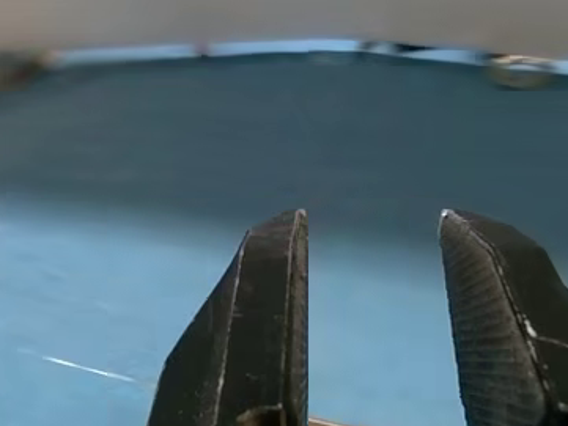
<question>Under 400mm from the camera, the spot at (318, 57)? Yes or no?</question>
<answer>no</answer>
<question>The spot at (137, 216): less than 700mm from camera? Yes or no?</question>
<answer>yes</answer>
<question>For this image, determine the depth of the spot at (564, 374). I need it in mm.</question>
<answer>62</answer>
